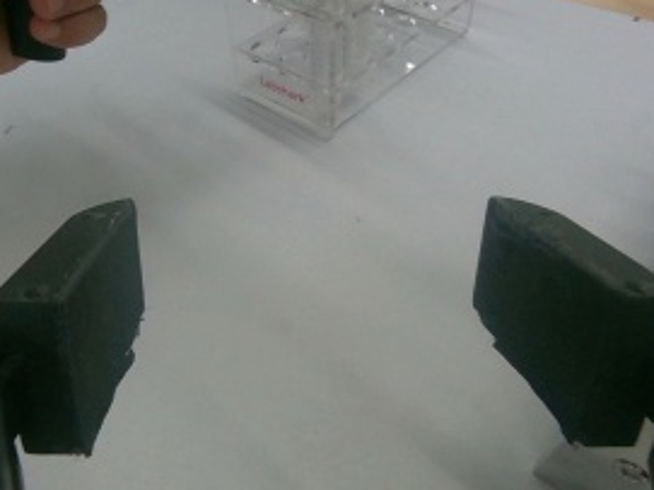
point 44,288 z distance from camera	2.7 in
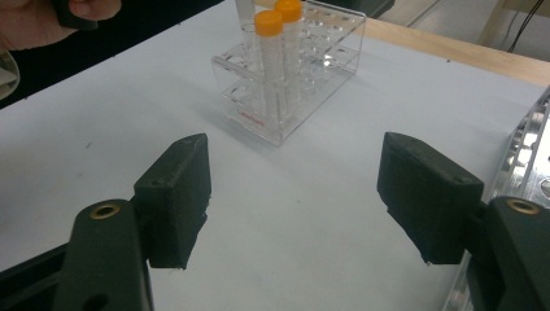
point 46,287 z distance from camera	2.3 in
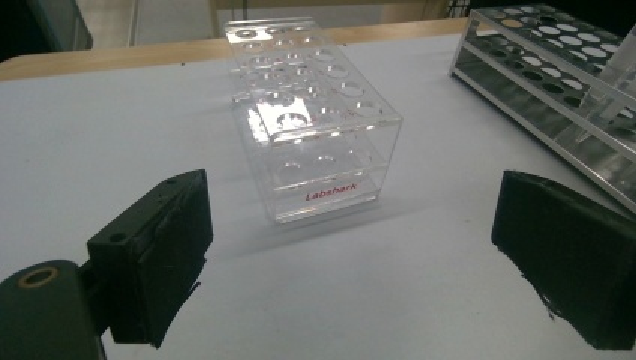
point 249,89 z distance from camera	8.1 in
